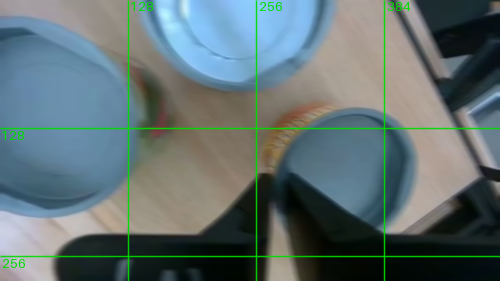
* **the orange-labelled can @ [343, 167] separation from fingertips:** 0.03 m
